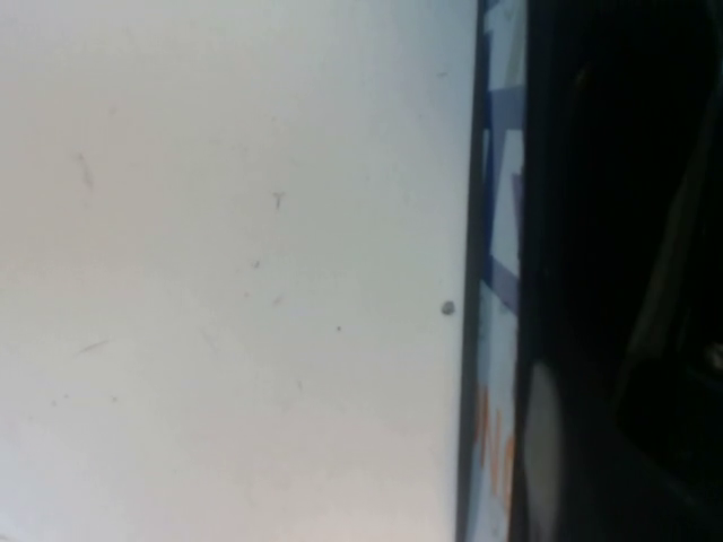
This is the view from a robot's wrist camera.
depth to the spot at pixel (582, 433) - 3.5 in
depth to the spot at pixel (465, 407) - 6.3 in
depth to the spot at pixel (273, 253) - 6.0 in
